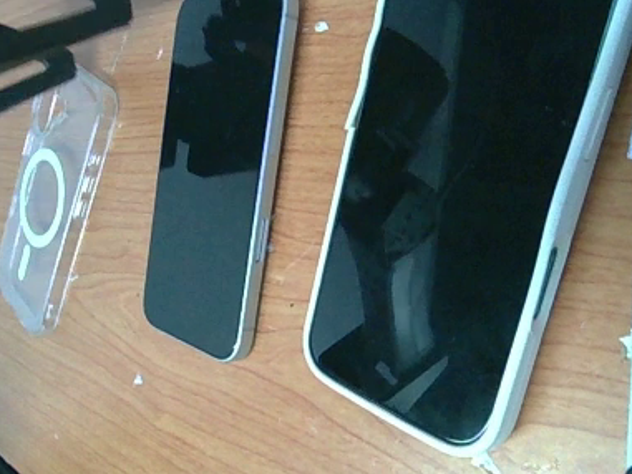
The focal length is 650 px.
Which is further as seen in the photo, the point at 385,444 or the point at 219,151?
the point at 219,151

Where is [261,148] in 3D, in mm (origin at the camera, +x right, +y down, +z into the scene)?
(-21, -33, 242)

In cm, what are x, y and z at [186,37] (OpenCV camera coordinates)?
(-5.5, -8.5, 27.8)

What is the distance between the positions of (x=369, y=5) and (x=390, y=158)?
0.060 m

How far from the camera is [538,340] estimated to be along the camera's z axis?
171mm

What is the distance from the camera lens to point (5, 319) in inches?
16.35

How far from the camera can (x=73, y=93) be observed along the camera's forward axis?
363mm

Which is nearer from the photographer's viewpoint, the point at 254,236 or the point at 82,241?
the point at 254,236

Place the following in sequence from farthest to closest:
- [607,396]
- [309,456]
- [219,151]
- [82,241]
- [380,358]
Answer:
[82,241]
[219,151]
[309,456]
[380,358]
[607,396]

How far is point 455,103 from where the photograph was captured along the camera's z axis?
184 mm

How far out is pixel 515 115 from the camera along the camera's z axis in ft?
0.563

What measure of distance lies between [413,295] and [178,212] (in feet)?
0.415

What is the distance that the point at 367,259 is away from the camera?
0.203m

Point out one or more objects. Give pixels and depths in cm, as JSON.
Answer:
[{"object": "phone", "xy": [223, 166], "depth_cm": 25.8}, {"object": "white case", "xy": [480, 166], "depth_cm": 17.8}]

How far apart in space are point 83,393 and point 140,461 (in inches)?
2.41

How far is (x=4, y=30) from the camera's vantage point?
0.229 metres

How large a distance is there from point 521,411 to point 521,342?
0.024 m

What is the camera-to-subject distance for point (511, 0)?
174 millimetres
